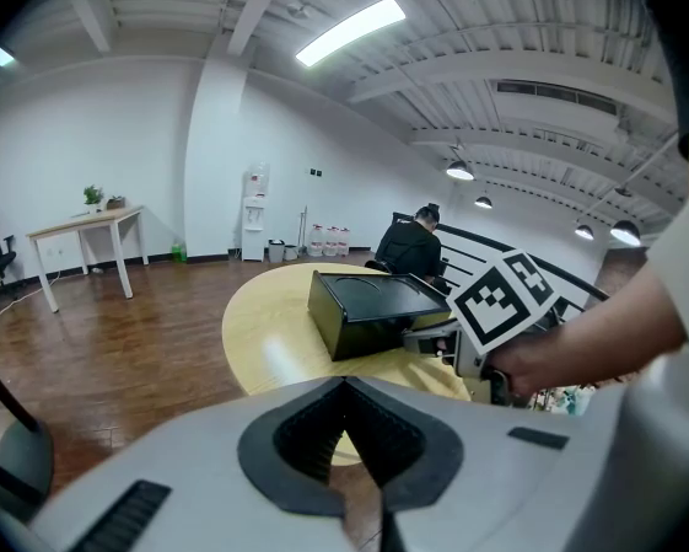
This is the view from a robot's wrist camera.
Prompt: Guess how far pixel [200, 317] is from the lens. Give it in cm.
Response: 119.8 cm or so.

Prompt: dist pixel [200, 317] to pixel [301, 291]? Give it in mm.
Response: Looks like 1298 mm.

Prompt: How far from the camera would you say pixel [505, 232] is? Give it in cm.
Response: That's 431.7 cm.

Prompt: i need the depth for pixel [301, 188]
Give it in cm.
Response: Its depth is about 269.0 cm.

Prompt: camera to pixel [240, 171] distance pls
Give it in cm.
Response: I'd say 207.2 cm.

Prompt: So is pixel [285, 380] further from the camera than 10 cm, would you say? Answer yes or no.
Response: yes

